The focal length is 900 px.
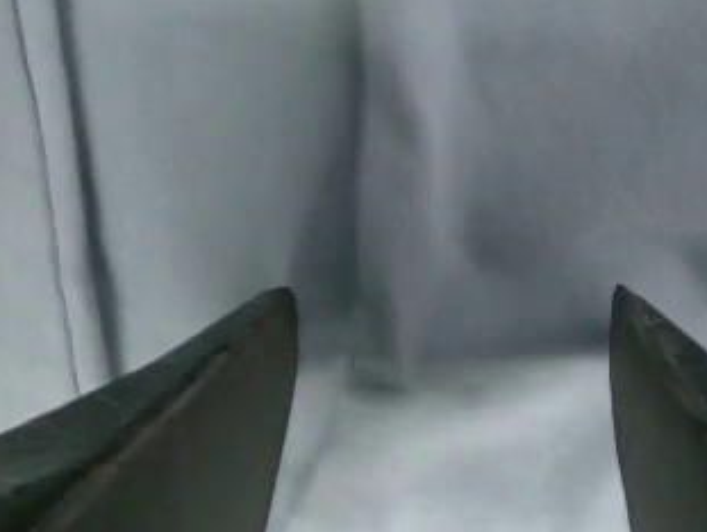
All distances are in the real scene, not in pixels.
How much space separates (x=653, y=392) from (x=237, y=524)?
0.06 meters

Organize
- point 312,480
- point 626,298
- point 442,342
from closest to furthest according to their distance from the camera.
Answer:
point 626,298 < point 442,342 < point 312,480

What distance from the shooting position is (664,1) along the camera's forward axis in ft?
0.42

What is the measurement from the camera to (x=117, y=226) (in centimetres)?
15.1

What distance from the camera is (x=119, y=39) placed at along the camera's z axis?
135 millimetres

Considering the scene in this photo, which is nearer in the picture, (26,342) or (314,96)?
(314,96)

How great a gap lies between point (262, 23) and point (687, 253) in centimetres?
8.2

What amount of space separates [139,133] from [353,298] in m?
0.04

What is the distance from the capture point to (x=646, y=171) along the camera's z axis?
0.469ft

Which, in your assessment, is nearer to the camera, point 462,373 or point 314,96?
point 314,96

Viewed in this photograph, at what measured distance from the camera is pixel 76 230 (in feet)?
0.50

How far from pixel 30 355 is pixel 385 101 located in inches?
3.04

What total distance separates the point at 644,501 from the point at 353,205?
0.07m

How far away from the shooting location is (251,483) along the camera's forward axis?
0.12 metres

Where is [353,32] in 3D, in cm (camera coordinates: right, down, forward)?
(0.0, -3.5, 13.5)

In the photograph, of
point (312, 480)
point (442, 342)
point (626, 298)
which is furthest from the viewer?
point (312, 480)

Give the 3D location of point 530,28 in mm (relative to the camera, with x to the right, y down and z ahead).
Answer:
(27, -36, 132)

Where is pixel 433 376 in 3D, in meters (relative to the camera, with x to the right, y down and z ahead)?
(0.015, 0.020, 0.163)

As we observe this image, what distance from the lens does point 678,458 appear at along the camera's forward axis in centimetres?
9.2

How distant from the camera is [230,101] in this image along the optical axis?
0.14 meters

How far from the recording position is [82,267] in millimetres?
155

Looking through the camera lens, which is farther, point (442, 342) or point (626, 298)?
point (442, 342)
